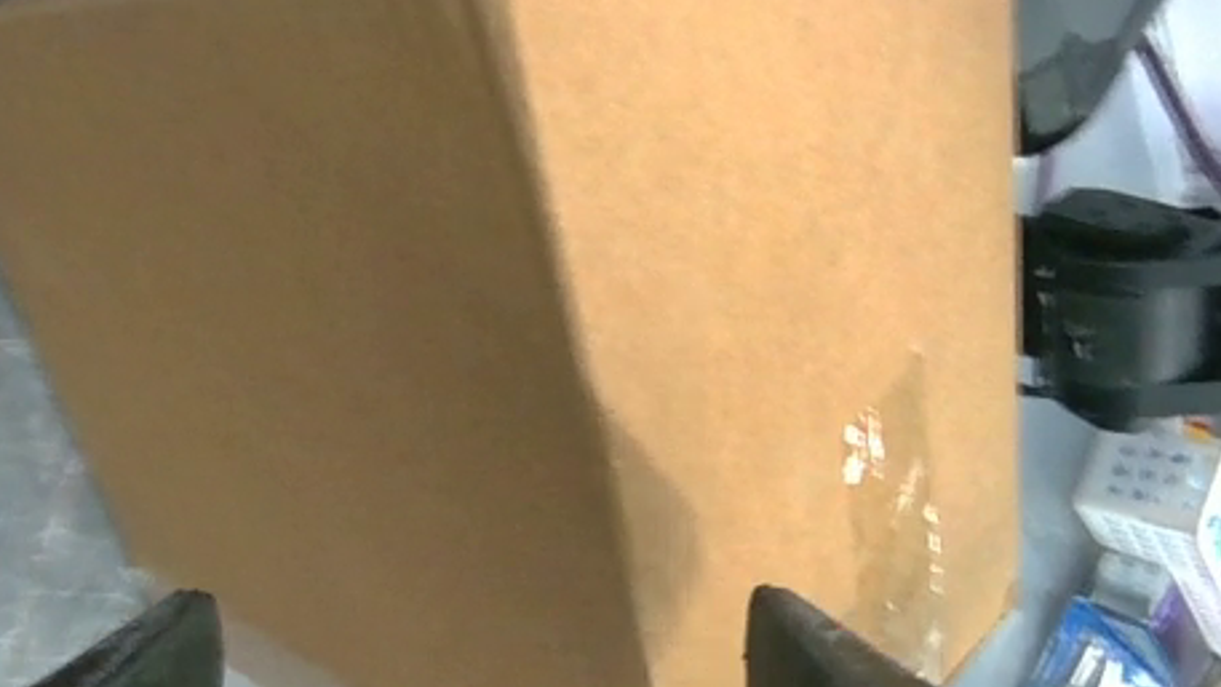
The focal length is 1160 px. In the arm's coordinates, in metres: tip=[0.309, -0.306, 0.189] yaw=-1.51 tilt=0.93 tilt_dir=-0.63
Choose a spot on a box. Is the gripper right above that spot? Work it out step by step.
Box: pixel (484, 177)
Spot straight below the gripper: (1, 421)
Error right in the image ≈ -0.005 m, after correcting for the viewing angle (in raw pixels, the point is right of the landing spot)
Error up in the image ≈ 0.053 m
Image right, in the arm's axes = (cos(yaw), sin(yaw)) = (cos(-1.51), sin(-1.51)) = (0.061, -0.998)
Image up, in the arm's axes = (-sin(yaw), cos(yaw)) = (0.998, 0.061)
Move = error right × image right + error up × image up = -0.005 × (0.061, -0.998) + 0.053 × (0.998, 0.061) = (0.053, 0.008) m
New position = tip + move = (0.309, -0.306) + (0.053, 0.008) = (0.362, -0.298) m
Length of the move = √(0.053² + 0.008²) = 0.054 m
Lined up (within 0.02 m)? 0.054 ≥ 0.02, so no
